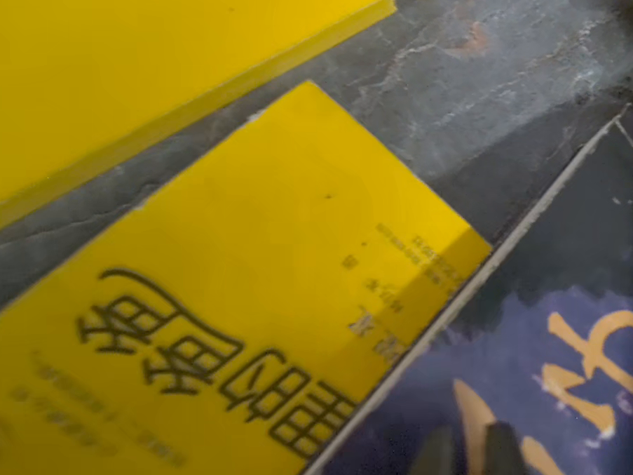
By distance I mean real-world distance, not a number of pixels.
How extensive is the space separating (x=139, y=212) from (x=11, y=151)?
0.08 meters

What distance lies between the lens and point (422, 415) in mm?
101

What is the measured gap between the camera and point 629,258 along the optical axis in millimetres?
115

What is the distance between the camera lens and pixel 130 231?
5.21 inches

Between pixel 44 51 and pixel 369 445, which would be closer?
pixel 369 445

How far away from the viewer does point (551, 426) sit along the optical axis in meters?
0.10

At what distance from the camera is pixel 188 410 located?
12.2 centimetres

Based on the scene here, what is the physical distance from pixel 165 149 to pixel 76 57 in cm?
4.2

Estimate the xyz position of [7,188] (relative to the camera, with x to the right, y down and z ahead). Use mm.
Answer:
(-93, -16, 186)

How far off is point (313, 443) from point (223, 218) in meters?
0.06

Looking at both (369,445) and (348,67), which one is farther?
(348,67)

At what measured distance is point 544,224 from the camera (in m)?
0.12

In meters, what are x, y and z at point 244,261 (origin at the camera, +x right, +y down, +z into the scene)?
(-0.016, 0.005, 0.131)

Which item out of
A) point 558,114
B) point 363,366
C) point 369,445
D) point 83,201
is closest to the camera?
point 369,445

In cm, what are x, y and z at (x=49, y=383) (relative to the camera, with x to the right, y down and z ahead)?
(-5.2, 2.8, 12.3)

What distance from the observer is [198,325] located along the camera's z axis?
0.13 metres

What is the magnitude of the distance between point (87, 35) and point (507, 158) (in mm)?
160

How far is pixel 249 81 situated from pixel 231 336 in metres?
0.10

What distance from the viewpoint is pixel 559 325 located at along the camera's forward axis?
108 millimetres

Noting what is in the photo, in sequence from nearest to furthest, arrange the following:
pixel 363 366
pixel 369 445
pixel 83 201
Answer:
1. pixel 369 445
2. pixel 363 366
3. pixel 83 201

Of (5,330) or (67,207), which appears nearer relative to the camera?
(5,330)

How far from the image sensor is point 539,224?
11.7 cm
